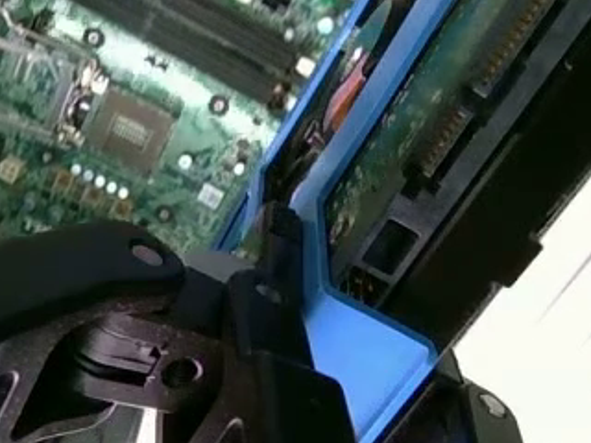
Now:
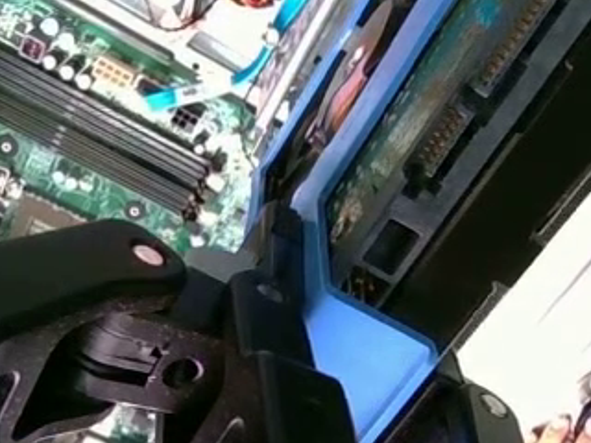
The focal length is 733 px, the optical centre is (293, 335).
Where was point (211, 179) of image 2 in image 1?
[301, 65]
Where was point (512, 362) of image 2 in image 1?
[589, 268]
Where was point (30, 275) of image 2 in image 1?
on the gripper
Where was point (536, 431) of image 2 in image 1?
out of view
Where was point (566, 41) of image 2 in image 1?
moved
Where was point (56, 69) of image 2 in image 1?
out of view
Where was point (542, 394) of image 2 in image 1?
out of view
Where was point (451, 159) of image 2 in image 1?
moved
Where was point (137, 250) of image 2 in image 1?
on the gripper
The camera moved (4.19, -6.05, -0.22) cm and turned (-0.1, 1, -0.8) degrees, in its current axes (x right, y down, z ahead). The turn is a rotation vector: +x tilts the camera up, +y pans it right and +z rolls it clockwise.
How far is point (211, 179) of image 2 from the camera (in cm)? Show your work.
Match in image 1: (301, 65)
Lens distortion: small
Without the rotation = (301, 65) rotated by (0.1, -1, 0.8) degrees = (292, 64)
Shift in y = 64 − 179 = -115 px
Pixels from centre = 64 − 335 = -271 px
Depth = (focal length × move down − pixels from centre × move ahead) / shift = (733 × (-6.05) − (-271) × (-0.22)) / (-115) = (-4434.65 − 59.62) / (-115) = -4494.27 / (-115) = 39.1 cm
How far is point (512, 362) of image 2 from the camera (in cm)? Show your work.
Match in image 1: (589, 268)
Lens distortion: small
Without the rotation = (589, 268) rotated by (0.1, -1, 0.8) degrees = (575, 271)
Shift in y = 271 − 362 = -91 px
Pixels from centre = 271 − 335 = -64 px
Depth = (focal length × move down − pixels from centre × move ahead) / shift = (733 × (-6.05) − (-64) × (-0.22)) / (-91) = (-4434.65 − 14.08) / (-91) = -4448.73 / (-91) = 48.9 cm
